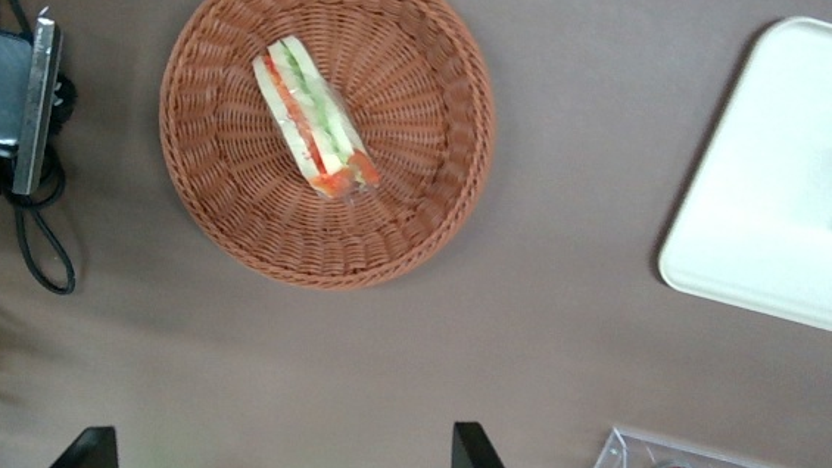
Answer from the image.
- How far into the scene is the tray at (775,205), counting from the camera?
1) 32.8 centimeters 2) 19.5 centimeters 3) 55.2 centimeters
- 3
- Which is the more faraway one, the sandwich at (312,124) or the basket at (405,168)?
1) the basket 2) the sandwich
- 1
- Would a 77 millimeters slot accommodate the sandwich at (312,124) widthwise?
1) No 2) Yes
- 2
